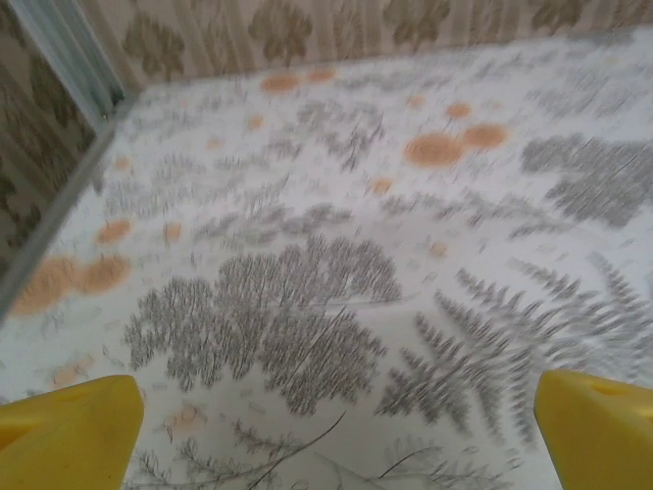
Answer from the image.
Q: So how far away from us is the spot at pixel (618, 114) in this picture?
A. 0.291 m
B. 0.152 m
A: A.
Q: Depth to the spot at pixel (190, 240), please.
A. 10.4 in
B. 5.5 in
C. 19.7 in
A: A.
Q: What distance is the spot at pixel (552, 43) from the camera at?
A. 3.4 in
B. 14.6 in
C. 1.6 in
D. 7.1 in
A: B.
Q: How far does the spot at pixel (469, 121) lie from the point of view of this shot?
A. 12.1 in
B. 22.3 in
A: A.
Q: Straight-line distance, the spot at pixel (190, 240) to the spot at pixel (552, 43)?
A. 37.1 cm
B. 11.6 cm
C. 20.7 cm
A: A.
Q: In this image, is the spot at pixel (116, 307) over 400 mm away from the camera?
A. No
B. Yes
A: A.
